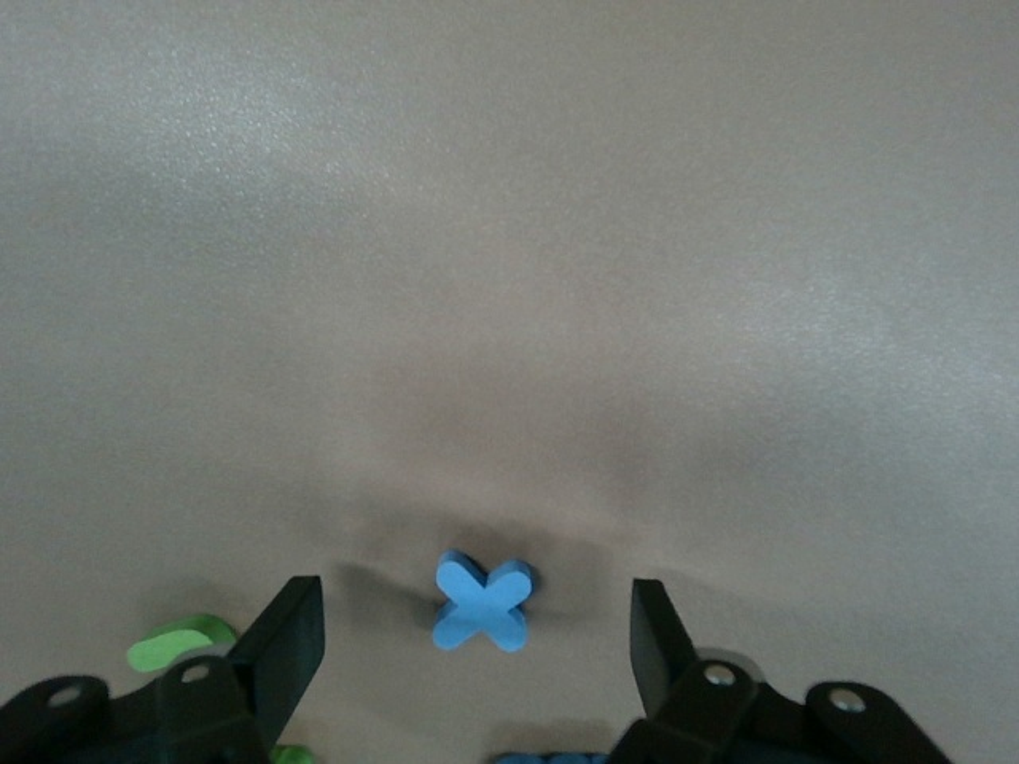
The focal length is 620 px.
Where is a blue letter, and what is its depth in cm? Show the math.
Position in the image: (483, 604)
Opposite edges: (445, 600), (523, 603)
Span in the image = √((523 - 445)² + (603 - 600)²) = 78 px
True span ≈ 2.0 cm
Depth = focal length · true span / span in the image = 620 · 2.0 / 78 = 15.9 cm
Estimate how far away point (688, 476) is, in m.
0.16
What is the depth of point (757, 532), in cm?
15.9
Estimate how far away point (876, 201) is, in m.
0.15
